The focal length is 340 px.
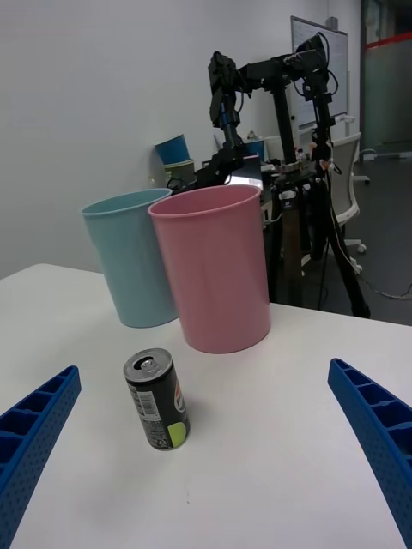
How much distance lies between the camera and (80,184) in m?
1.77

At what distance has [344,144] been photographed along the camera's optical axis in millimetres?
2150

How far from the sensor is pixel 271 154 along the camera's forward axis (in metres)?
2.91

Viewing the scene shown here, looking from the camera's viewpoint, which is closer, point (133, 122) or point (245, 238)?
point (245, 238)

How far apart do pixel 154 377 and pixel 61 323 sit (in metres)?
0.44

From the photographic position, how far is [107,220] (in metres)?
0.53

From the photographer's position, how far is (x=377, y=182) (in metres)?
4.61

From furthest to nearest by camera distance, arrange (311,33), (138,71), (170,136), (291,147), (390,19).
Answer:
(390,19) > (311,33) > (170,136) > (138,71) > (291,147)

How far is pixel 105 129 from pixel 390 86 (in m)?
5.78

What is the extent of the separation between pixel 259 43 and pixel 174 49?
1.23 meters

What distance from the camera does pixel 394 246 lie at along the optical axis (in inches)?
104.72

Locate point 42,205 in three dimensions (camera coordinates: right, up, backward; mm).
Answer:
(-774, 347, -1621)

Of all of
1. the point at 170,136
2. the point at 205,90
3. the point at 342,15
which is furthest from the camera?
the point at 342,15

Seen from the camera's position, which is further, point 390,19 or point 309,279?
point 390,19

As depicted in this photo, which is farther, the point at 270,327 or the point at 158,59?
the point at 158,59

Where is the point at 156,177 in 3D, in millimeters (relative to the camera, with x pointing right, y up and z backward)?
(-298, 650, -2193)

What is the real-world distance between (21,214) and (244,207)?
1.44 metres

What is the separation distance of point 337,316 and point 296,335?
0.267ft

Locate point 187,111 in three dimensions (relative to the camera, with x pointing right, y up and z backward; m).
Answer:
(-0.105, 1.163, -2.348)

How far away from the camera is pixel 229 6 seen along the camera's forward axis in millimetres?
2600

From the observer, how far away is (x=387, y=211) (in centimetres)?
345.6

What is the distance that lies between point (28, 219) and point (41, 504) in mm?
1486

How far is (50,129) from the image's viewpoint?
1608 mm
